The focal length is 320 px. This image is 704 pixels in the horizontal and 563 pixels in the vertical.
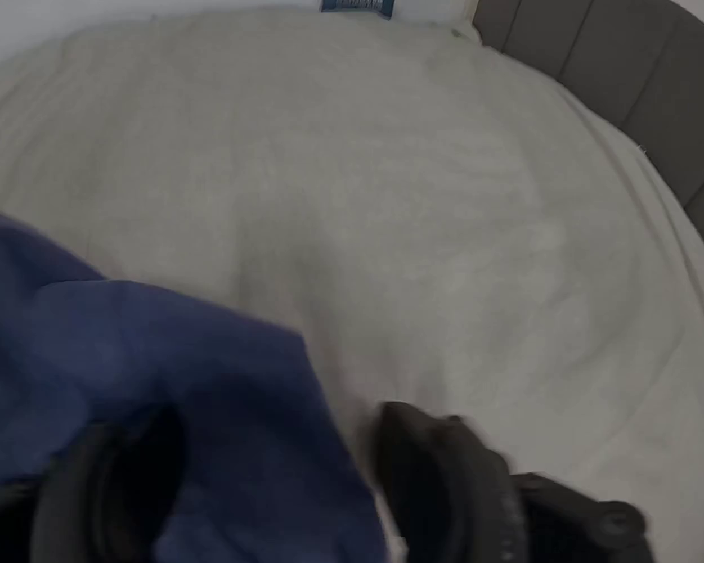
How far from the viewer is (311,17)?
1.429 ft

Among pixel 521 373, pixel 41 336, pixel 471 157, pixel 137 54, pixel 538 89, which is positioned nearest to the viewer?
pixel 41 336

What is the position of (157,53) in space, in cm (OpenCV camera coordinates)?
(-20.6, -26.1, 25.1)

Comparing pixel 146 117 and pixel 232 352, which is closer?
pixel 232 352

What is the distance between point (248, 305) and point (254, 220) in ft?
0.145

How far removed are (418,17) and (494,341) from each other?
0.859m

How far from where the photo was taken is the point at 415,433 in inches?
3.44

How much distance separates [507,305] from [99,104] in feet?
1.043

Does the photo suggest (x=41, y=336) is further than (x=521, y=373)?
No

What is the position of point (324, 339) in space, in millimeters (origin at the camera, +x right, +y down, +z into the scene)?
(-10, 22, 118)

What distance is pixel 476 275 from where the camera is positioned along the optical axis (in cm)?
15.2

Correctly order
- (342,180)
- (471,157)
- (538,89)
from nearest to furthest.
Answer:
(342,180)
(471,157)
(538,89)

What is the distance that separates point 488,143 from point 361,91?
113 mm

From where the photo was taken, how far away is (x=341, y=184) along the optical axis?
0.165 meters

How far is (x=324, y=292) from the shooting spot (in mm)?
129

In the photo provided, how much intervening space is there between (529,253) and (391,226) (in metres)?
0.086

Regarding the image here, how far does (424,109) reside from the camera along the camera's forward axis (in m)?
0.241

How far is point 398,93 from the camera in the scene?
0.831 ft

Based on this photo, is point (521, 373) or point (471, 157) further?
point (471, 157)

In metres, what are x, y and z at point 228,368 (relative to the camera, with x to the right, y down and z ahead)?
(-0.042, 0.031, 0.104)

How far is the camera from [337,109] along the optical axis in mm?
213

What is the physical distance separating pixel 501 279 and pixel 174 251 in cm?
15.6

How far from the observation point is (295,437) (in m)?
0.104
